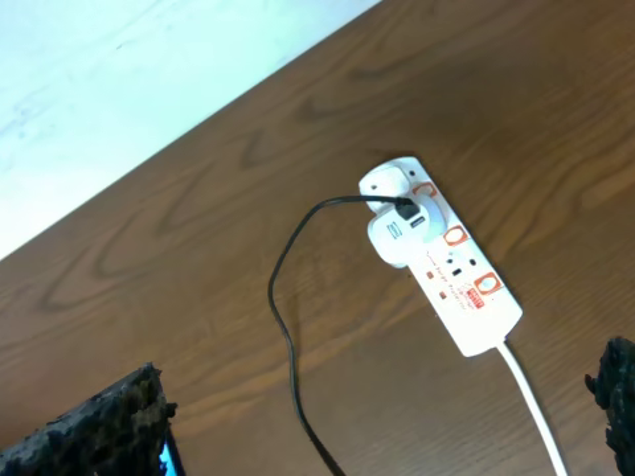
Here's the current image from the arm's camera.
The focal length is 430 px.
<question>Distance from the jaw tips to the socket at (457, 280) along the approach axis in cm? Leave out the unit.</question>
<answer>27.0</answer>
<question>Is the socket at (457, 280) on the left or right of the gripper as seen in the photo?</question>
<answer>right</answer>
